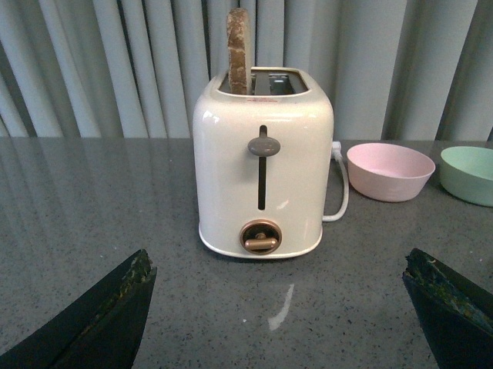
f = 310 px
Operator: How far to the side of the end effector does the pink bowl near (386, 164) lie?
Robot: It's 213 mm to the right.
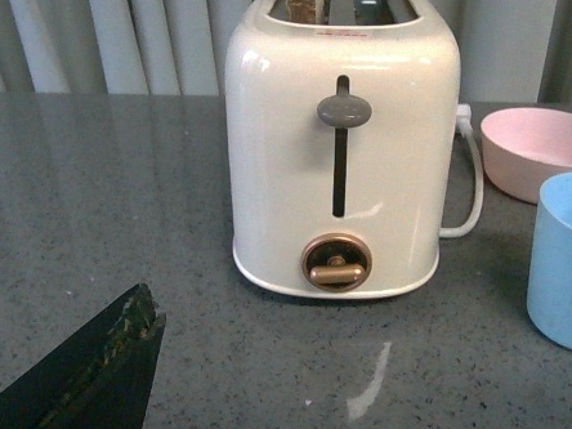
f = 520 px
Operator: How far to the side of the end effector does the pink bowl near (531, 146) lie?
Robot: It's 198 mm to the right.
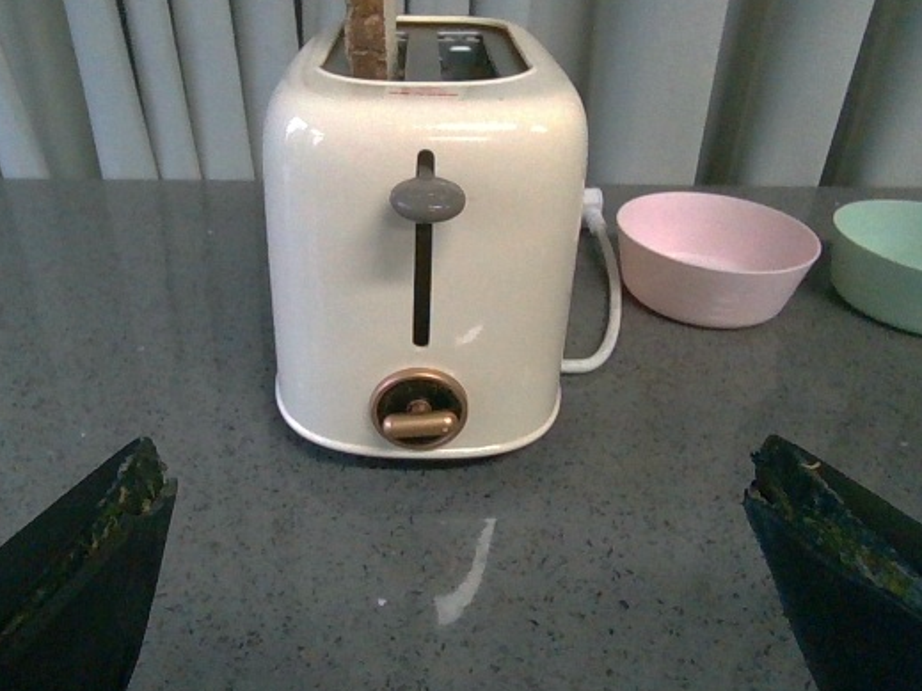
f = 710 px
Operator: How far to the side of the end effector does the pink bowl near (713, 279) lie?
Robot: It's 174 mm to the right.
